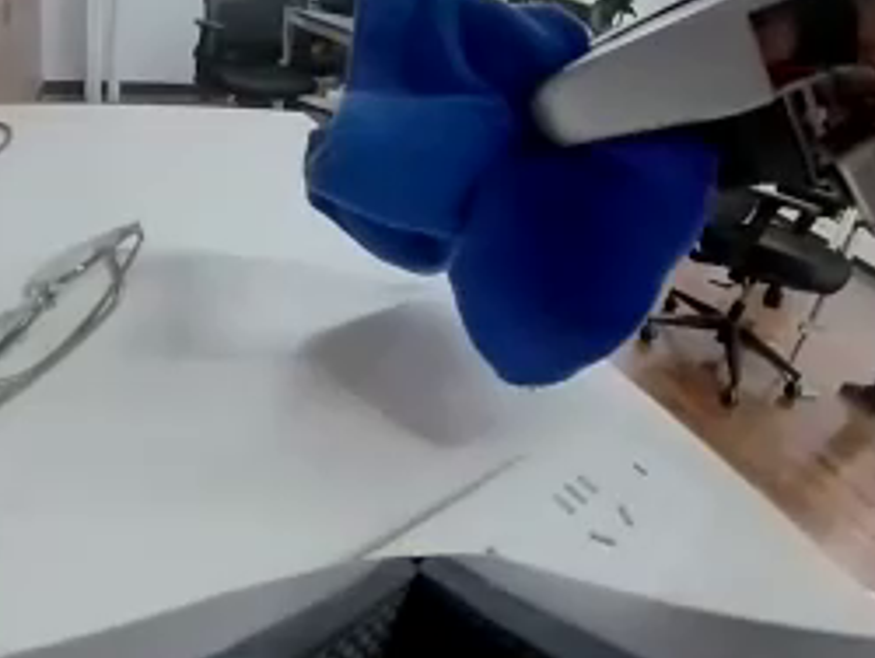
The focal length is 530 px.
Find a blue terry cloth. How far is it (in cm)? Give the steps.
Pixel: (558, 246)
Endpoints: (354, 28), (653, 303)
Span in the image = sqrt((653 - 354)^2 + (303 - 28)^2) = 406 px
Actual span: about 13.0 cm
Depth = focal length * actual span / span in the image = 530 * 13.0 / 406 = 17.0 cm
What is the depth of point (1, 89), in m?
1.637
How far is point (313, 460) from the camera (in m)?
0.177
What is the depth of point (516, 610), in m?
0.081
